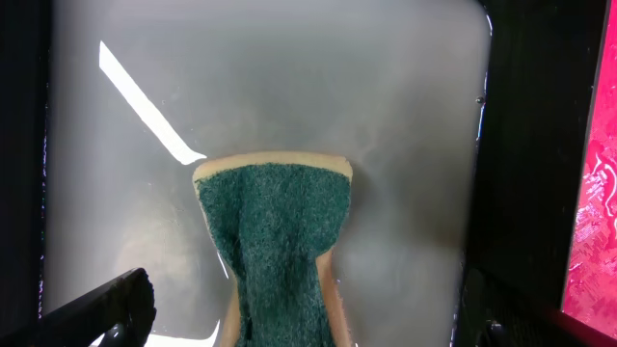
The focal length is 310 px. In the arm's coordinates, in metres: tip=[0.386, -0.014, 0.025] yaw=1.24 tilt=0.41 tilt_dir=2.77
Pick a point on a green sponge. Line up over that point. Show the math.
Green sponge: pixel (280, 231)
Spot straight below the gripper: (305, 271)
Error right in the picture ≈ -0.009 m
Error up in the picture ≈ 0.014 m
Picture right, in the arm's axes = (cos(yaw), sin(yaw)) = (cos(1.24), sin(1.24)) = (0.325, 0.946)
Picture up, in the arm's axes = (-sin(yaw), cos(yaw)) = (-0.946, 0.325)
Move = error right × picture right + error up × picture up = -0.009 × (0.325, 0.946) + 0.014 × (-0.946, 0.325) = (-0.016, -0.004) m
Target = tip + move = (0.386, -0.014) + (-0.016, -0.004) = (0.370, -0.018) m
Length of the move = √((-0.016)² + (-0.004)²) = 0.016 m
Lined up to begin with (within 0.02 m)? 0.016 < 0.02, so yes
